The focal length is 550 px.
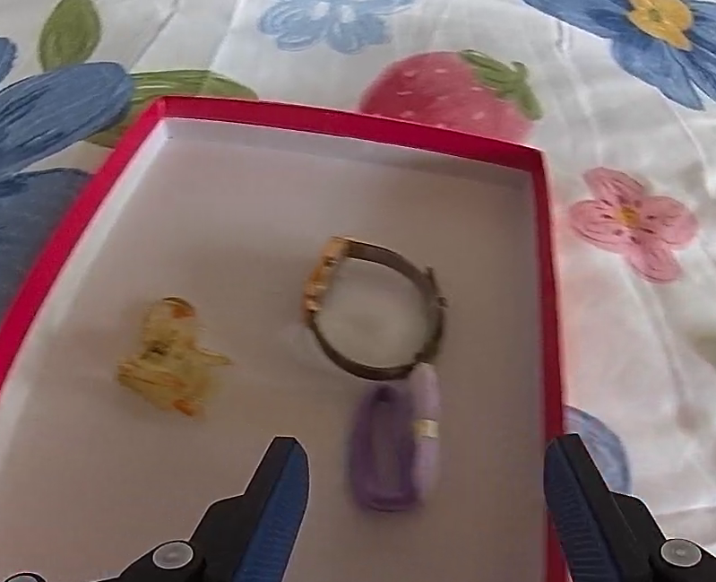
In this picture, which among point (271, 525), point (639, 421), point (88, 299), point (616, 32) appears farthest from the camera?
point (616, 32)

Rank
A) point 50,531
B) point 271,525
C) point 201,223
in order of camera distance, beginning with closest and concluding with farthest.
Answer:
point 271,525, point 50,531, point 201,223

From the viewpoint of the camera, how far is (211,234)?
254 millimetres

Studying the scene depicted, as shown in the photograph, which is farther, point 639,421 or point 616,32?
point 616,32

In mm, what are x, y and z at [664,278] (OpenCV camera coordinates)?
(161, -7, 261)

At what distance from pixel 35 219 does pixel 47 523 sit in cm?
14.6

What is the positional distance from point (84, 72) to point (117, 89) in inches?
1.42

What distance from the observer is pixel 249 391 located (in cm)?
20.8

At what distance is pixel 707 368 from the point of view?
0.228m

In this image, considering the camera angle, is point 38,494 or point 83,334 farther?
point 83,334

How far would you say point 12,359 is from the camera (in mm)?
191

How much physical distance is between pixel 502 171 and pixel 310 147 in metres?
0.102

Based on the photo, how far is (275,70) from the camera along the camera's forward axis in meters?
0.341

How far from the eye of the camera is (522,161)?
27.5 centimetres

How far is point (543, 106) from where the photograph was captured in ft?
1.071

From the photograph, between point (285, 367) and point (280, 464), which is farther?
point (285, 367)

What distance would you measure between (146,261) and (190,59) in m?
0.161

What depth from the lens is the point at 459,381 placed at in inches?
8.47

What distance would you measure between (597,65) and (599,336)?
24.4cm

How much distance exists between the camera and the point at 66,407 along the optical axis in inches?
7.68

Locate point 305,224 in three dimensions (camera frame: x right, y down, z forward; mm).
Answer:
(-25, -31, 261)

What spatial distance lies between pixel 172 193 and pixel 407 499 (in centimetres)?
18.7

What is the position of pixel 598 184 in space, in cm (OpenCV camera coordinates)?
(13.8, -6.3, 29.6)
